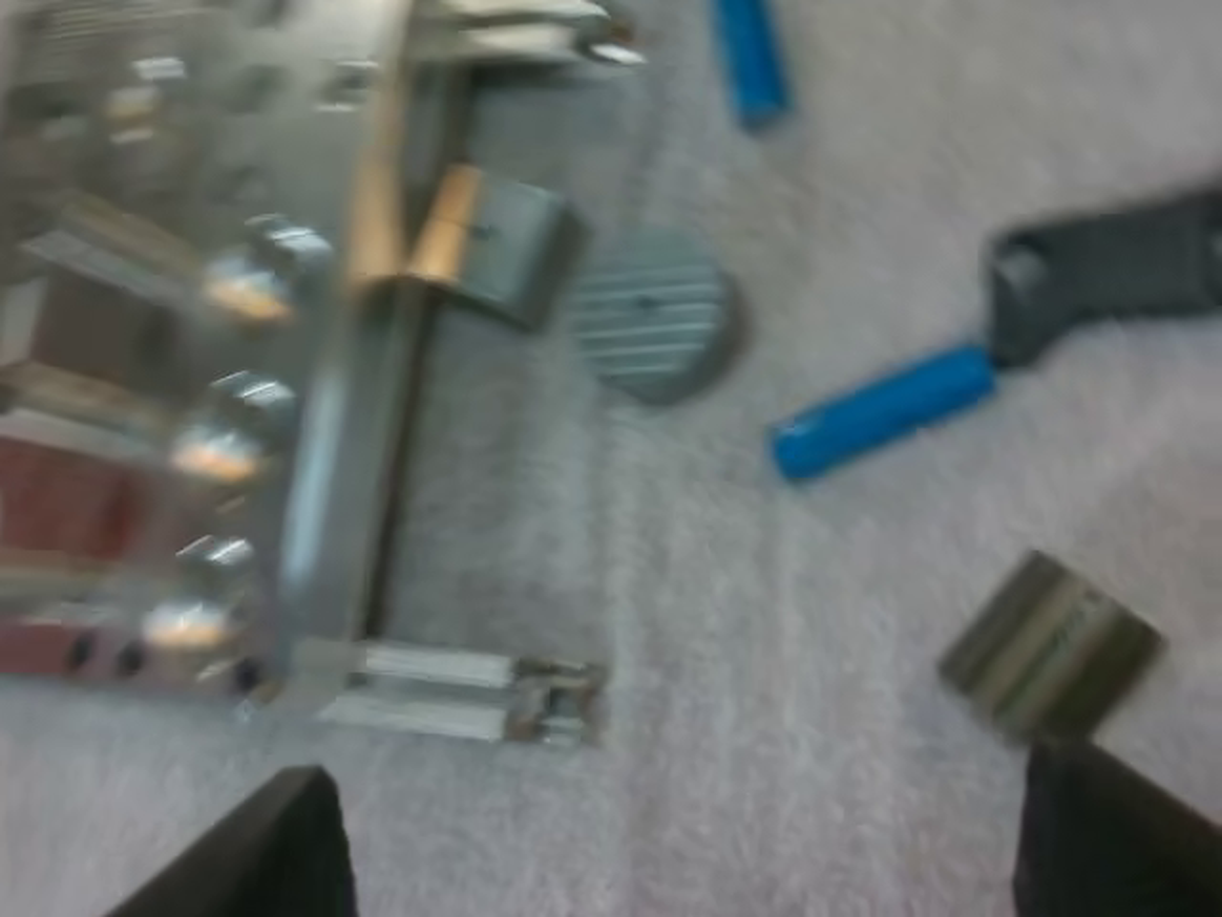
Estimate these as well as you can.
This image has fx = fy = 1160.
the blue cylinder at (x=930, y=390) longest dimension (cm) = 6
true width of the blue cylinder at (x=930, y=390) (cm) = 2
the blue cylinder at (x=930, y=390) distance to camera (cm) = 33
